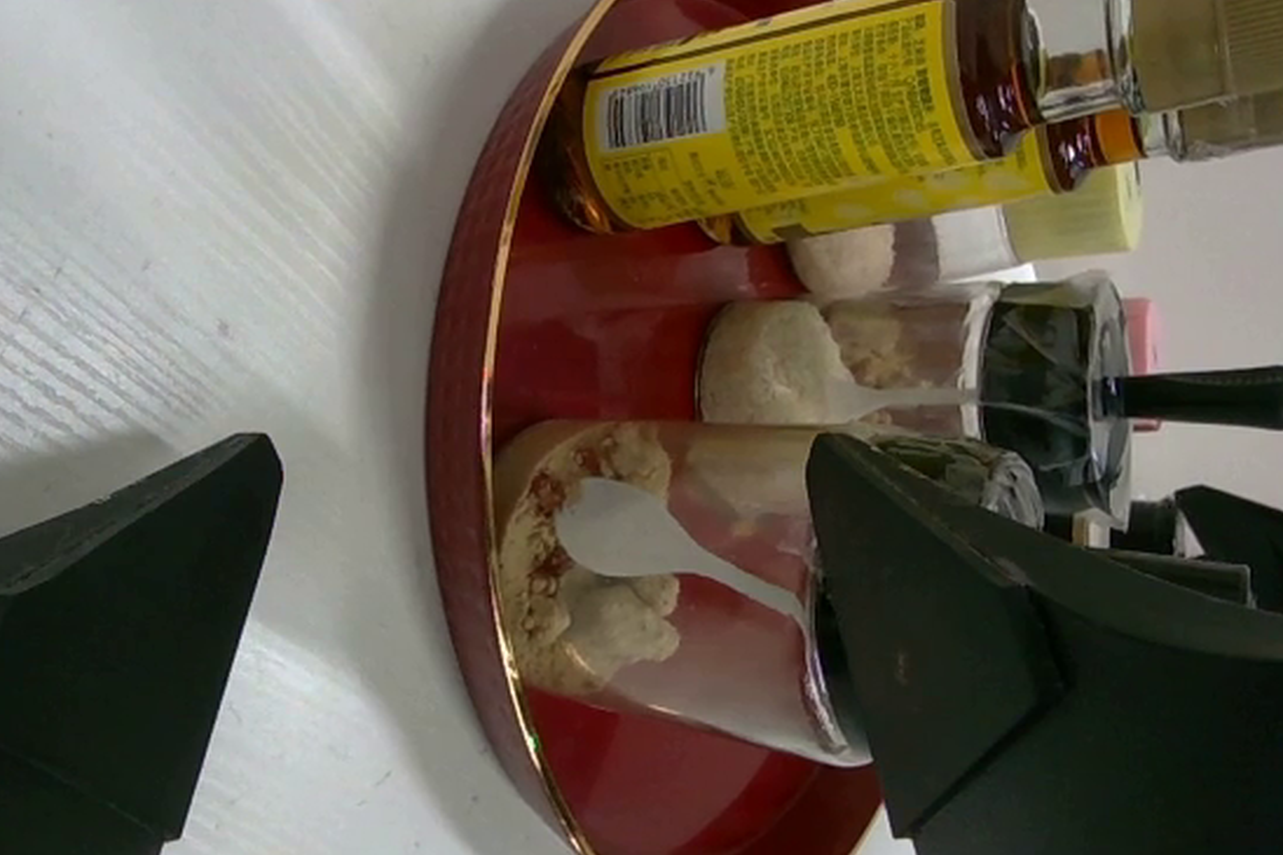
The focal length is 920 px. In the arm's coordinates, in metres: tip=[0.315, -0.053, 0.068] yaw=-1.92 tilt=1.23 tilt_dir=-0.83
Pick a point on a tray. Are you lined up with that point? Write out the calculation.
Tray: pixel (675, 814)
Going straight down, the gripper lands at: (325, 454)
Error right in the picture: about 0.126 m
Error up in the picture: about -0.106 m
Picture right, in the arm's axes = (cos(yaw), sin(yaw)) = (cos(-1.92), sin(-1.92)) = (-0.342, -0.940)
Picture up, in the arm's axes = (-sin(yaw), cos(yaw)) = (0.940, -0.342)
Move = error right * picture right + error up * picture up = 0.126 * (-0.342, -0.940) + (-0.106) * (0.940, -0.342) = (-0.143, -0.082) m
Target = tip + move = (0.315, -0.053) + (-0.143, -0.082) = (0.172, -0.135) m
Distance to move = sqrt((-0.143)^2 + (-0.082)^2) = 0.165 m
Lined up (within 0.02 m)? 0.165 >= 0.02, so no
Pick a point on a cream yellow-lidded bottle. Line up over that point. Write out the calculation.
Cream yellow-lidded bottle: pixel (916, 80)
Going straight down, the gripper lands at: (325, 454)
Error right in the picture: about 0.053 m
Error up in the picture: about 0.069 m
Picture right, in the arm's axes = (cos(yaw), sin(yaw)) = (cos(-1.92), sin(-1.92)) = (-0.342, -0.940)
Picture up, in the arm's axes = (-sin(yaw), cos(yaw)) = (0.940, -0.342)
Move = error right * picture right + error up * picture up = 0.053 * (-0.342, -0.940) + 0.069 * (0.940, -0.342) = (0.047, -0.073) m
Target = tip + move = (0.315, -0.053) + (0.047, -0.073) = (0.362, -0.126) m
Distance to move = sqrt(0.047^2 + (-0.073)^2) = 0.087 m
Lined up to begin with (within 0.02 m)? 0.087 >= 0.02, so no
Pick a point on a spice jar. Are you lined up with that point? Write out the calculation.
Spice jar: pixel (708, 638)
Going straight down, the gripper lands at: (325, 454)
Error right in the picture: about 0.041 m
Error up in the picture: about -0.035 m
Picture right, in the arm's axes = (cos(yaw), sin(yaw)) = (cos(-1.92), sin(-1.92)) = (-0.342, -0.940)
Picture up, in the arm's axes = (-sin(yaw), cos(yaw)) = (0.940, -0.342)
Move = error right * picture right + error up * picture up = 0.041 * (-0.342, -0.940) + (-0.035) * (0.940, -0.342) = (-0.047, -0.027) m
Target = tip + move = (0.315, -0.053) + (-0.047, -0.027) = (0.268, -0.080) m
Distance to move = sqrt((-0.047)^2 + (-0.027)^2) = 0.054 m
Lined up (within 0.02 m)? 0.054 >= 0.02, so no
